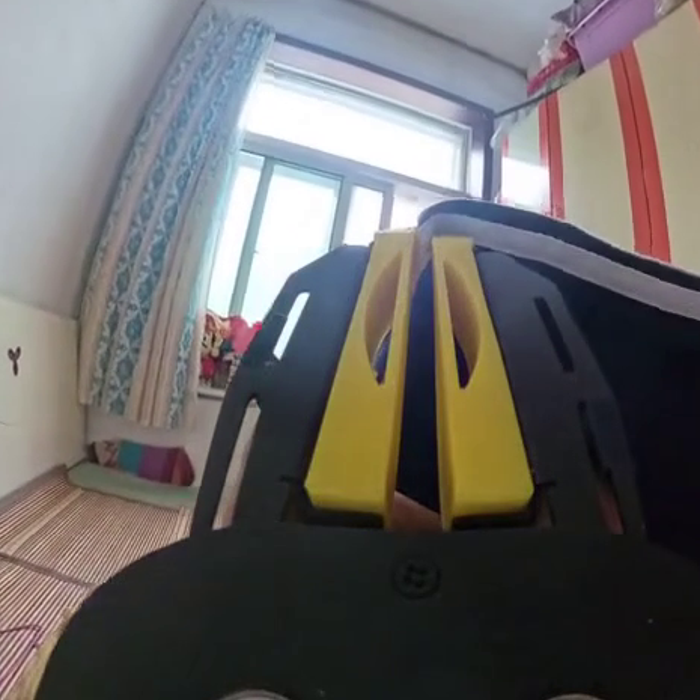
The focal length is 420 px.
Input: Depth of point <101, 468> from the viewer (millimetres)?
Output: roughly 1649 millimetres
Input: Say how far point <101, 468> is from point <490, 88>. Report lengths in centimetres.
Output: roughly 299.3 centimetres
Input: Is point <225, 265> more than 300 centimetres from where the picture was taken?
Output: nope
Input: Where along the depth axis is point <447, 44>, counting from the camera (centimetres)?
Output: roughly 218.2 centimetres
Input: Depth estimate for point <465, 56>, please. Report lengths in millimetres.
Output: roughly 2213 millimetres
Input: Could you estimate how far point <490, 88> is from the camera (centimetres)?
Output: roughly 225.5 centimetres
